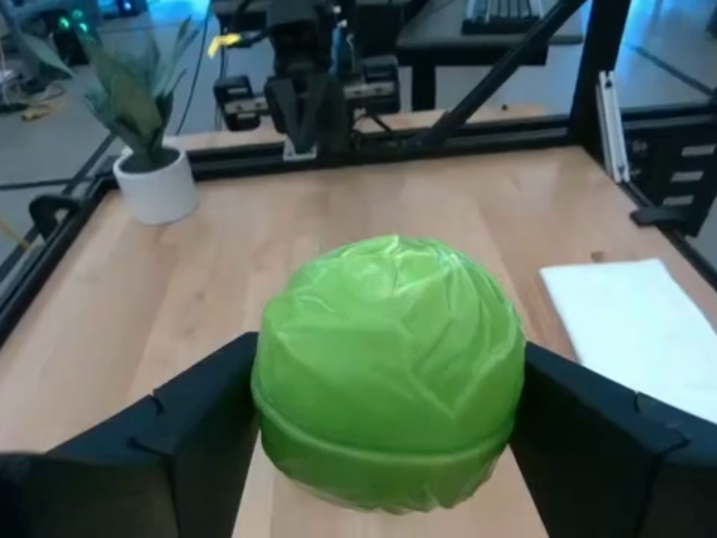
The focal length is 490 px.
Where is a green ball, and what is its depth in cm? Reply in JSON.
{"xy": [389, 372], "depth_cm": 7.0}
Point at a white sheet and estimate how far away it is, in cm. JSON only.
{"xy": [644, 341], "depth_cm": 41.0}
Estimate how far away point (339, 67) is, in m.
0.472
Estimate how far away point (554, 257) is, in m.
0.521
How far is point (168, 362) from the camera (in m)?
0.458
